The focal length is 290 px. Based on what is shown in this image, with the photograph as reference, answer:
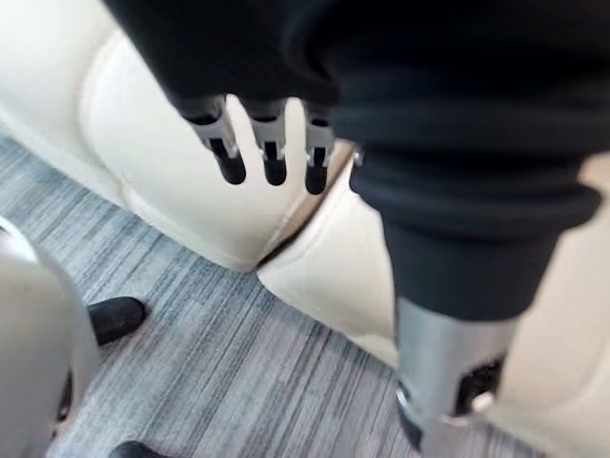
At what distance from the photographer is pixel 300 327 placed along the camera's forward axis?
610 mm

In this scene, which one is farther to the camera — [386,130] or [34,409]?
[34,409]

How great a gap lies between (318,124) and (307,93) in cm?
7.9

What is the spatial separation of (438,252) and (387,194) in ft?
0.07

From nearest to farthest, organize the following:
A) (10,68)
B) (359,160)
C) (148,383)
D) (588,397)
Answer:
(359,160), (10,68), (588,397), (148,383)

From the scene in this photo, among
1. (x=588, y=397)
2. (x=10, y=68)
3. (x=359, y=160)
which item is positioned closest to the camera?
(x=359, y=160)

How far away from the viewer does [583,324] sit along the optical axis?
315 mm

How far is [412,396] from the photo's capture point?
103 mm

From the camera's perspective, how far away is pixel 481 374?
8.8cm

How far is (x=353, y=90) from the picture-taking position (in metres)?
0.05

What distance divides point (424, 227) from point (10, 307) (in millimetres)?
255

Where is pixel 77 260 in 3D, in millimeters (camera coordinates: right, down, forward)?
(-416, 39, 511)

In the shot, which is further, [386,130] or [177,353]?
[177,353]

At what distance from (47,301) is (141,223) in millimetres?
375

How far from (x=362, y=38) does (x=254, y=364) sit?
0.61m

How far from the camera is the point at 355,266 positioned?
0.883 feet

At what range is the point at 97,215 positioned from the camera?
53.8 cm

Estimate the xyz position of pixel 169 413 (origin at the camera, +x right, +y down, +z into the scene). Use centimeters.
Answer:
(-25.0, 30.7, 50.5)

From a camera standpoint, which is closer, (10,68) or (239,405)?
(10,68)

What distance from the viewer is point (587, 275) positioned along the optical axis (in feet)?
1.08

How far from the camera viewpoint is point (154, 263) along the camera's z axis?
0.55 metres

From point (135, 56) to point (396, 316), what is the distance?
0.797 ft

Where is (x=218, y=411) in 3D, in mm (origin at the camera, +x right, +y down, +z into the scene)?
(-171, 318, 529)
